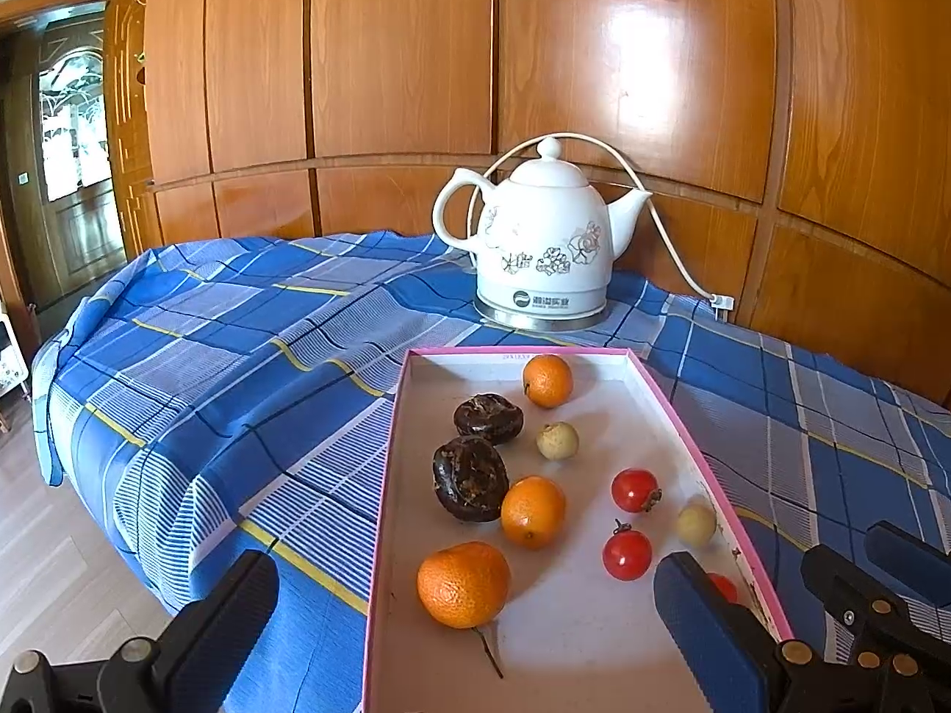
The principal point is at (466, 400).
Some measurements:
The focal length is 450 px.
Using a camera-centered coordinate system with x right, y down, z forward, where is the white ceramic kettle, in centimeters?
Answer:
(8.0, -17.3, 40.2)
